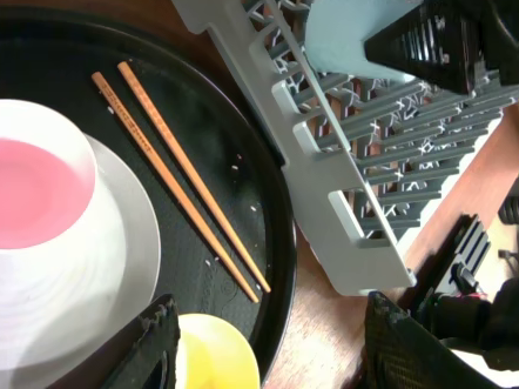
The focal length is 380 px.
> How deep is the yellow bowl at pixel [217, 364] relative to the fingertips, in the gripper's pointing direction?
about 13.9 centimeters
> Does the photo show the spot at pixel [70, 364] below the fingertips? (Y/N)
Y
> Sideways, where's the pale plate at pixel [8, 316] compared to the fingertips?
17.5 centimeters left
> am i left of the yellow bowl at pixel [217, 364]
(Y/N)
N
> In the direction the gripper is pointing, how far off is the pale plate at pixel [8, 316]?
about 11.2 centimeters
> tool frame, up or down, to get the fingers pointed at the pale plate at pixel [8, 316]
down
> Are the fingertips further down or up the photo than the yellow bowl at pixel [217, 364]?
up
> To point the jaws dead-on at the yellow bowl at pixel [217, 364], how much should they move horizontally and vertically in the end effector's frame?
4.5 centimeters left / 19.9 centimeters down
